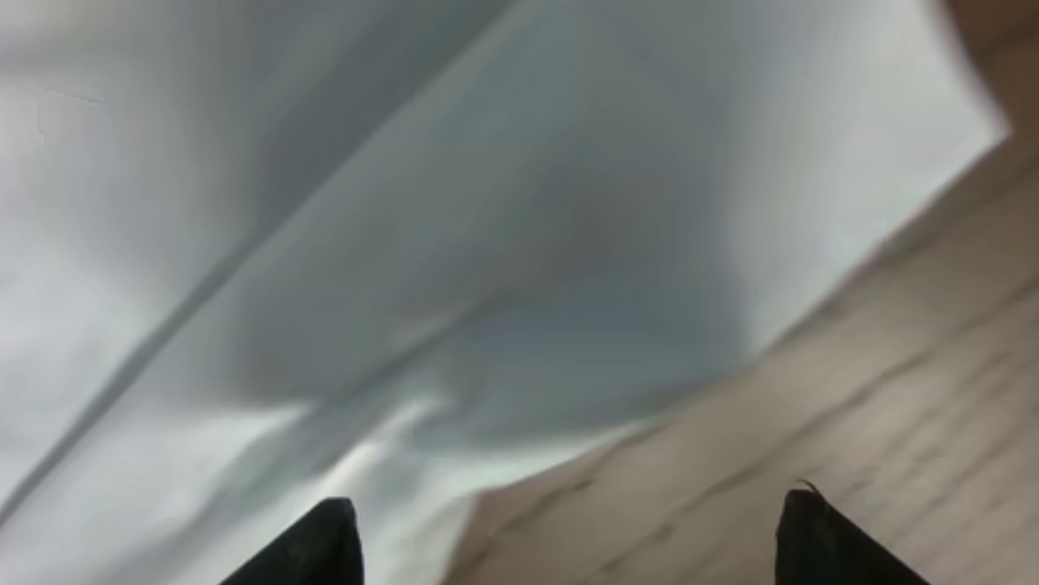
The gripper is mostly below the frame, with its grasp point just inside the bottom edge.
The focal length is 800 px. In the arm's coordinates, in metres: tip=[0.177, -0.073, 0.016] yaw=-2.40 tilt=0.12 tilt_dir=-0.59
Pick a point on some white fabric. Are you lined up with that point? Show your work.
White fabric: pixel (321, 172)
Spot straight below the gripper: (568, 430)
Error right in the image ≈ -0.036 m
Error up in the image ≈ 0.040 m
Image right, in the arm's axes = (cos(yaw), sin(yaw)) = (cos(-2.40), sin(-2.40)) = (-0.737, -0.675)
Image up, in the arm's axes = (-sin(yaw), cos(yaw)) = (0.675, -0.737)
Move = error right × image right + error up × image up = -0.036 × (-0.737, -0.675) + 0.040 × (0.675, -0.737) = (0.054, -0.005) m
New position = tip + move = (0.177, -0.073) + (0.054, -0.005) = (0.231, -0.078) m
Length of the move = √(0.054² + (-0.005)²) = 0.054 m
Lined up (within 0.02 m)? 0.054 ≥ 0.02, so no
